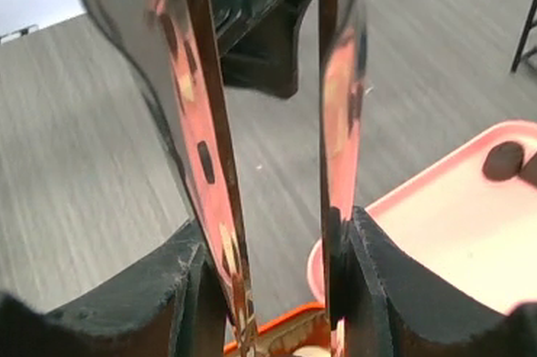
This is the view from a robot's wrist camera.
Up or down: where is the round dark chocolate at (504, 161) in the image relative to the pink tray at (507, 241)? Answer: up
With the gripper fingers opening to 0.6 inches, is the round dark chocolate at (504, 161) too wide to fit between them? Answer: yes
